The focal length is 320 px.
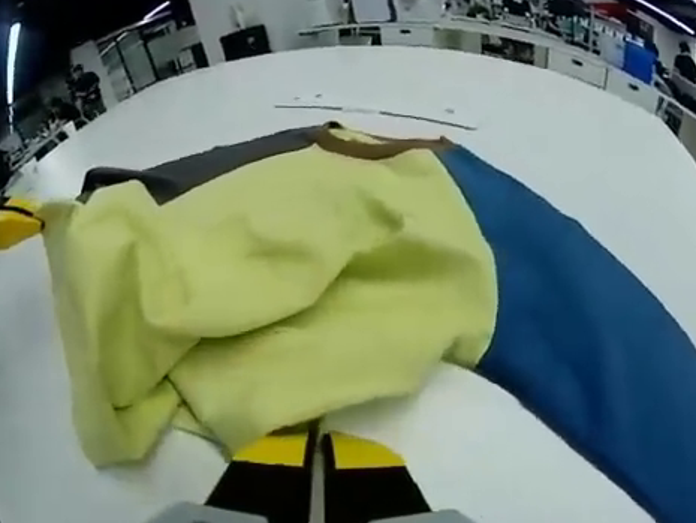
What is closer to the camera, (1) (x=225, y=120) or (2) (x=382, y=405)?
(2) (x=382, y=405)

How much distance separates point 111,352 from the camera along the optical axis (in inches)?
4.50

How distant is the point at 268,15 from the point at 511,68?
2446 millimetres

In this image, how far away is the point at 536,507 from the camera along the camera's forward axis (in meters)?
0.09

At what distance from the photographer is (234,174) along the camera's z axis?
0.28 m

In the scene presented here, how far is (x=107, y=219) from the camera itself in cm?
14.3

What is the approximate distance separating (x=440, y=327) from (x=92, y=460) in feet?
0.66

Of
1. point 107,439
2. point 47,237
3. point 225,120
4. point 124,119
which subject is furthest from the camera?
point 124,119

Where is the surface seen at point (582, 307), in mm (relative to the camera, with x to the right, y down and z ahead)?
(139, 23, 146)

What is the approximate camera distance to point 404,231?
167 millimetres

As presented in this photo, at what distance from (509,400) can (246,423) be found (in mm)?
116

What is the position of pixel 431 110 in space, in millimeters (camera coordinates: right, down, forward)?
(110, -192, 361)

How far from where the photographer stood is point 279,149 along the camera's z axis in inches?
12.18

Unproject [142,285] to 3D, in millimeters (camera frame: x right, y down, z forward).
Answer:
(-101, 10, 133)

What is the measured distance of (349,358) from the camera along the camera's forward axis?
0.13 metres

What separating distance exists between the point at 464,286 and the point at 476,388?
0.05m

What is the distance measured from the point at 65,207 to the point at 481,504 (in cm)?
30.1

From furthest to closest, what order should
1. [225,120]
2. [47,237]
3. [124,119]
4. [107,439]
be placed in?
[124,119]
[225,120]
[47,237]
[107,439]

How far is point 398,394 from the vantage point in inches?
4.86

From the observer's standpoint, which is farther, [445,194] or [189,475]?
[445,194]

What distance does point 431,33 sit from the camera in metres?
1.69

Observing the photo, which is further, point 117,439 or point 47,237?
point 47,237

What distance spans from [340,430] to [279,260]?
10.0cm
